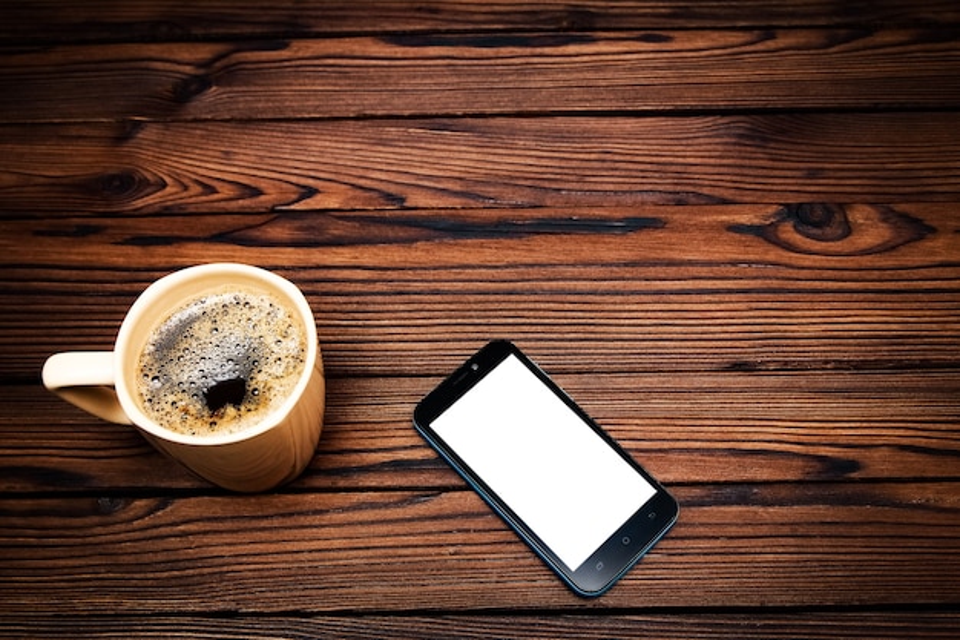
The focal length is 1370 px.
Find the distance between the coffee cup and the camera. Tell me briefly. About 62.1 cm.
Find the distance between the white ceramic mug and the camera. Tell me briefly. About 59.4 cm.
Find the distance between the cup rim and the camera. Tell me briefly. About 62.5 cm.
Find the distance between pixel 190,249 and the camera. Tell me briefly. About 72.1 cm.
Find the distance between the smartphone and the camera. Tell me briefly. About 66.7 cm.
